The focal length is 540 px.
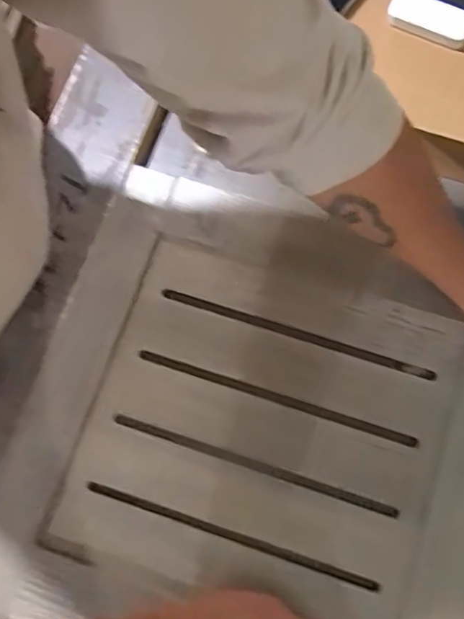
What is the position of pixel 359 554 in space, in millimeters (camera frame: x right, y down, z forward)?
(108, 198, 454)

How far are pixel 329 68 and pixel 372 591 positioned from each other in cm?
40.5

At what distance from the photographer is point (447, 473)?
17.57 inches

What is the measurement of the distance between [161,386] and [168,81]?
33.4 centimetres

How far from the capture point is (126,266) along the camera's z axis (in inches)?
20.87

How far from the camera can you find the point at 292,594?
465mm

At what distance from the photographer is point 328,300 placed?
48.6 centimetres

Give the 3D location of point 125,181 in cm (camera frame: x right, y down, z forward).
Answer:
(-9.7, -12.6, 53.6)

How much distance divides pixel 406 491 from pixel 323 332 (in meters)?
0.151

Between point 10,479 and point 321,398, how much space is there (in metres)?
0.271

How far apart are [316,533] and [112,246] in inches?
12.29

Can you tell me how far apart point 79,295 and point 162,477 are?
0.179 metres

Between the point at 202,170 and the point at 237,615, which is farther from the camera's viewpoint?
the point at 202,170

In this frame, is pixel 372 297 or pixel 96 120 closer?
pixel 372 297

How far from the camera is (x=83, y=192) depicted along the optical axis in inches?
21.55

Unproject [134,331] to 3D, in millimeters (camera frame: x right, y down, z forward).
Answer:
(-83, 16, 528)

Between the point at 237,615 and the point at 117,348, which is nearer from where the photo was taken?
the point at 237,615

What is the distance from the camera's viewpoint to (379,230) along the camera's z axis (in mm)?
340

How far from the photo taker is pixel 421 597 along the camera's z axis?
17.21 inches

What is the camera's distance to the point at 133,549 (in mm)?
502

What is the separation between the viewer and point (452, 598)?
1.417ft
